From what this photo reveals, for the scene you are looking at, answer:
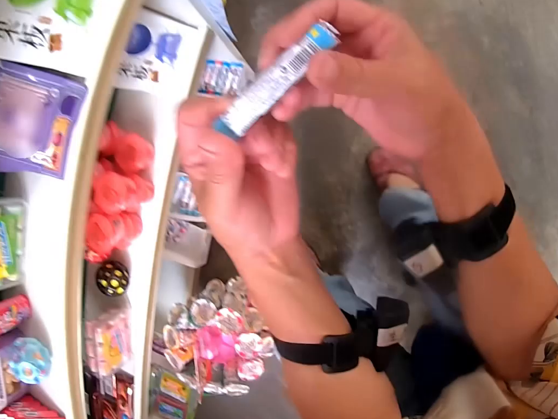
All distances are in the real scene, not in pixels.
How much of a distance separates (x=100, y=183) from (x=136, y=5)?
0.825 ft

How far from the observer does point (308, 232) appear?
78.5cm

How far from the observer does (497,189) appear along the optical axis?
202mm

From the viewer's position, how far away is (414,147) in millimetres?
201

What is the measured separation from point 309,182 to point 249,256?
54.9 centimetres

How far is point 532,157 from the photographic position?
68.1 centimetres

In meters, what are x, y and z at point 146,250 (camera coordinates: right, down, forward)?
(-0.222, 0.069, 0.529)

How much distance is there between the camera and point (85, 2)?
0.260 metres

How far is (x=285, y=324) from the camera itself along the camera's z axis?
10.36 inches

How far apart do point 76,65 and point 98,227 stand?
23.5 centimetres

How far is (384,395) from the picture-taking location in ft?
0.872

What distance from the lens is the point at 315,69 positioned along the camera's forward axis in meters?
0.148

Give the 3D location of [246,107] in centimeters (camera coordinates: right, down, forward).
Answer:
(-1.7, -5.3, 16.8)

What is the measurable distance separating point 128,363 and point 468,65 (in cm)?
103.8

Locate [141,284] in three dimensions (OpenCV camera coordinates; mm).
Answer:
(-237, 129, 533)

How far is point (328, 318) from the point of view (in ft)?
0.869

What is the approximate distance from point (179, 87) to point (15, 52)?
29.4cm
